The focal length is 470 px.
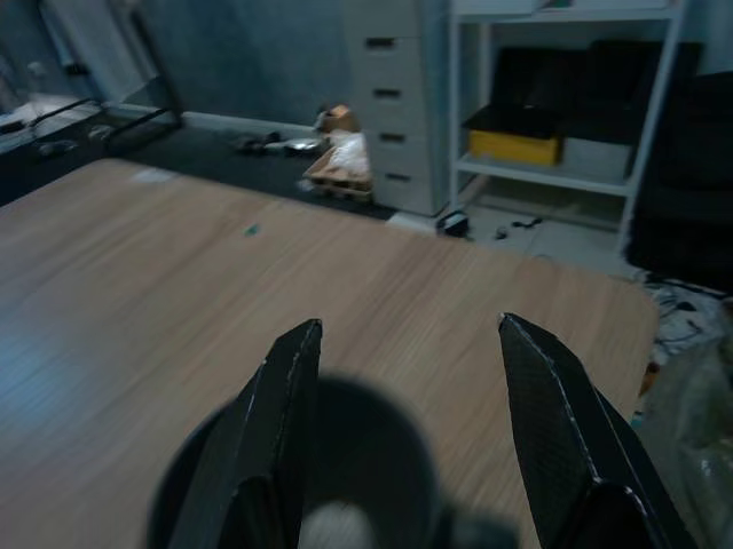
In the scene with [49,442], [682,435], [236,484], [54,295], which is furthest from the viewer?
[682,435]

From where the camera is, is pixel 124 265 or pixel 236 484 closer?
pixel 236 484

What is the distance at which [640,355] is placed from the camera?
0.983ft

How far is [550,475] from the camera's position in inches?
3.07

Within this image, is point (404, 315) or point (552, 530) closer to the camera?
point (552, 530)

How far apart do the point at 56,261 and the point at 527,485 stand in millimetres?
520

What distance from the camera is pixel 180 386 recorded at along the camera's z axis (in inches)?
13.08

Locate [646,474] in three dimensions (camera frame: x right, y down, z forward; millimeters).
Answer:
(40, 29, 67)

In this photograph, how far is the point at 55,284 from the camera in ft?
1.46

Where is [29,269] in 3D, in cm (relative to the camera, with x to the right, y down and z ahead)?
(-34.2, -0.5, 46.8)

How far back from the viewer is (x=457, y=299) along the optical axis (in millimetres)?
362

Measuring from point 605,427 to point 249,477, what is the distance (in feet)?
0.18

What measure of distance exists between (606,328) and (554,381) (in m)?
0.28

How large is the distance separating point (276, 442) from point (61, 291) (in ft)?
1.50

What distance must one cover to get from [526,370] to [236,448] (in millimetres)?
56

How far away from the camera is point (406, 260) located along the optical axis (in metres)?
0.40

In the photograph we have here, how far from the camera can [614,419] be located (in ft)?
0.24

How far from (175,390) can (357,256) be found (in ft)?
0.59

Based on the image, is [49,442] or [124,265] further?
[124,265]

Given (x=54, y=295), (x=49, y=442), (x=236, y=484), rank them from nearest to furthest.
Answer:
(x=236, y=484) → (x=49, y=442) → (x=54, y=295)

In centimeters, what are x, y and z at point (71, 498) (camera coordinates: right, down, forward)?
(-17.6, 13.2, 27.5)

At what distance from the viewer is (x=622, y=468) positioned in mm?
67

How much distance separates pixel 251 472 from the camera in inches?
2.56
